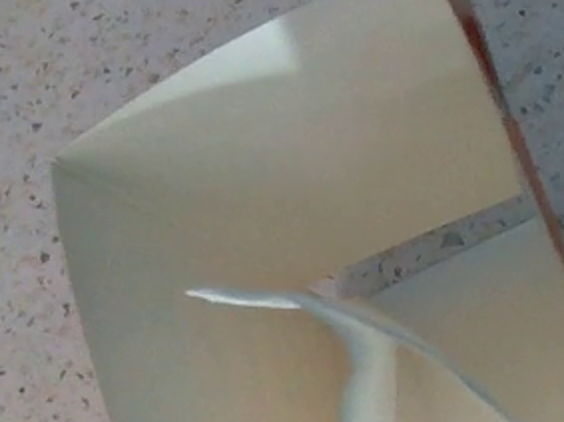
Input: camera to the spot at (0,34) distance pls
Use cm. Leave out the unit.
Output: 26.1
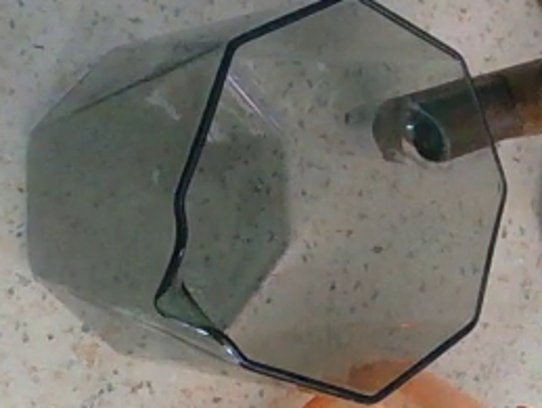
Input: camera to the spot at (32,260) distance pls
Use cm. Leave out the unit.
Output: 21.9
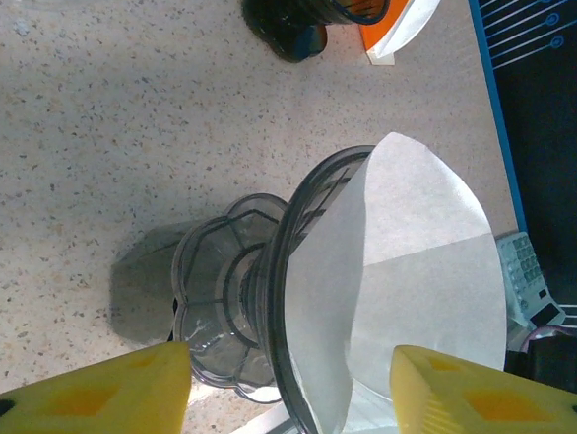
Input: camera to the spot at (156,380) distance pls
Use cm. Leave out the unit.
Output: 7.2
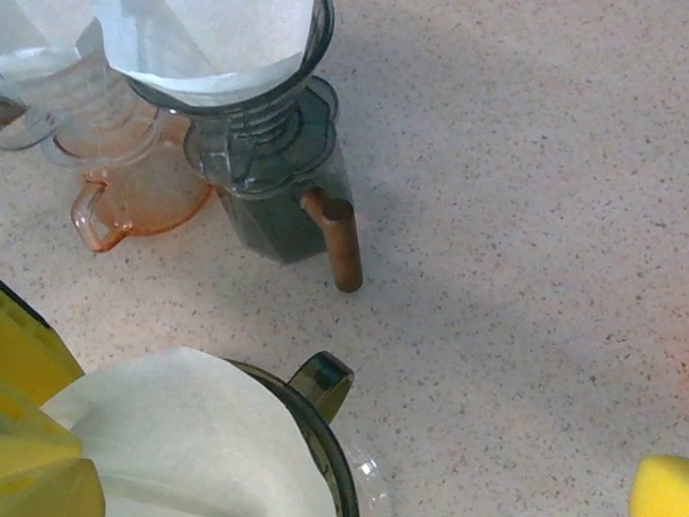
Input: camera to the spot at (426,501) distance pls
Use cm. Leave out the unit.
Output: 31.5
